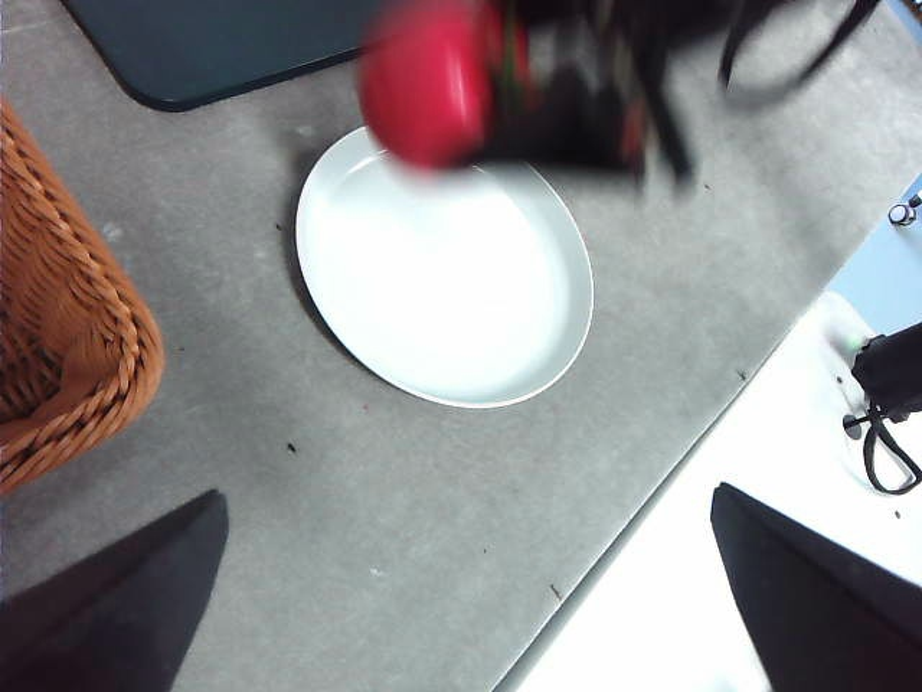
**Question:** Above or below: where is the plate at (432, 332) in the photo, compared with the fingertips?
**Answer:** Above.

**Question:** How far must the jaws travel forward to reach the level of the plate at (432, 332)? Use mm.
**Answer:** 250

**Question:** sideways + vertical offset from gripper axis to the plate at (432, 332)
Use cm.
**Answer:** 2.4 left and 5.3 down

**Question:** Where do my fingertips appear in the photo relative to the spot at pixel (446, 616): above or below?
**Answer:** Above.

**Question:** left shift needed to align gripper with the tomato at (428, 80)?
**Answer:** Yes.

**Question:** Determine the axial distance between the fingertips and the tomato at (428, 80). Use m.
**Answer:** 0.123

